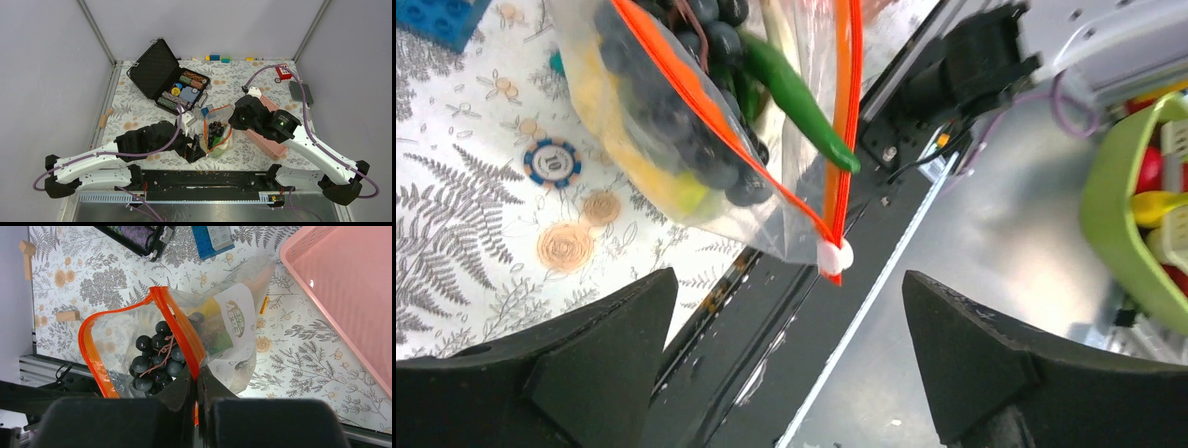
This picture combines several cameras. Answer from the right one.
What's the forward offset of the white slider at <833, 253> from the fingertips along the tool axis in cm?
=> 2.4
Along the line the hand is pointing, how far ahead of the fingertips does the green pod at <797, 98> lie in cm?
=> 6.8
Could you tell me how far to the left or right the white slider at <833, 253> is from the fingers in cm? Use signs: + is right.
=> 2.0
Tell me the sideways distance I'd have to cover to line up with the green pod at <797, 98>. [cm] Positive means right.
=> 0.4
